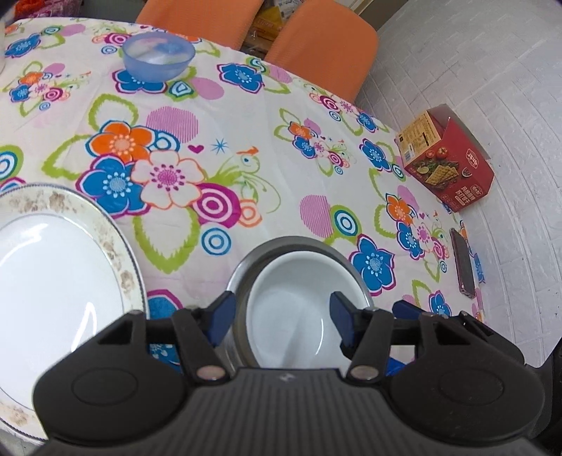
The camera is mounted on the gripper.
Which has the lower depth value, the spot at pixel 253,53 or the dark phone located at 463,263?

dark phone located at 463,263

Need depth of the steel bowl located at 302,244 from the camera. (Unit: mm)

221

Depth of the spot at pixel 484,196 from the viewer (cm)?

52.2

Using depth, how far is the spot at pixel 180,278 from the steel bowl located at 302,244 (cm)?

10.6

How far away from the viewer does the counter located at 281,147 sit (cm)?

33.2

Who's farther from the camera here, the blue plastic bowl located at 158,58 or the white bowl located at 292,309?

blue plastic bowl

